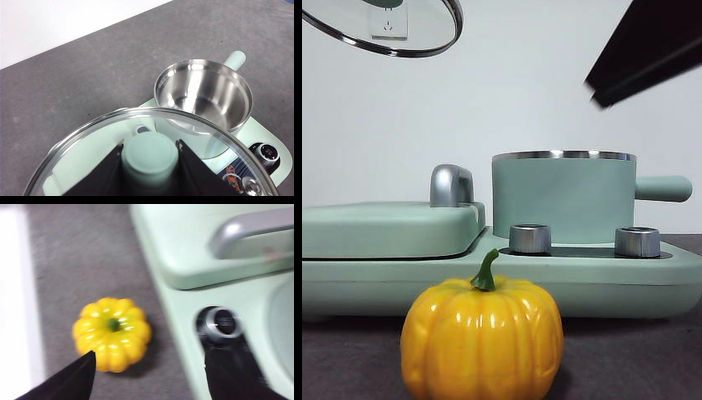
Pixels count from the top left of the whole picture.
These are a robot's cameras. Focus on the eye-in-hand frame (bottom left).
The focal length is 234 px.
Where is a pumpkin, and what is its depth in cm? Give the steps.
Position in the image: (112, 333)
Edges: (84, 307), (140, 360)
Span in the image = sqrt((140 - 84)^2 + (360 - 307)^2) = 77 px
True span: about 8.2 cm
Distance from the camera = focal length * true span / span in the image = 234 * 8.2 / 77 = 24.9 cm
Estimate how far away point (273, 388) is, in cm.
22.3
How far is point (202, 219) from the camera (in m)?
0.266
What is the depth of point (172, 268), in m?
0.241
